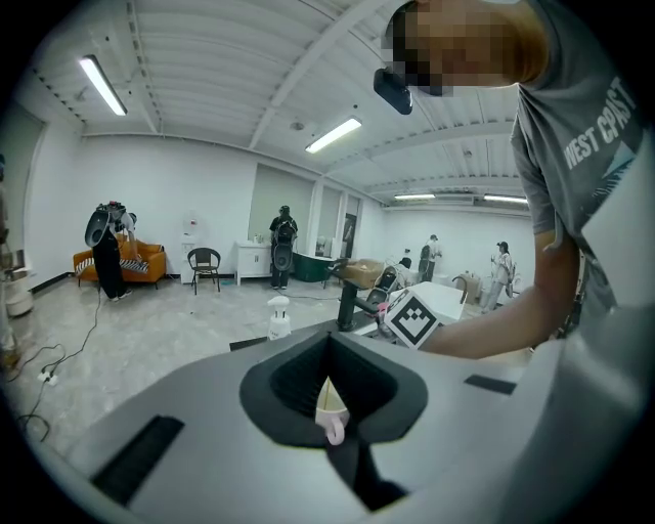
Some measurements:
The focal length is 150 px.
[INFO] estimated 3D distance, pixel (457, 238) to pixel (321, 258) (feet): 12.9
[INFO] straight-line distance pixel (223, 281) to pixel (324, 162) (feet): 11.4
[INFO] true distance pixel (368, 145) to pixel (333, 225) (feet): 8.0
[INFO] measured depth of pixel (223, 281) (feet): 8.8
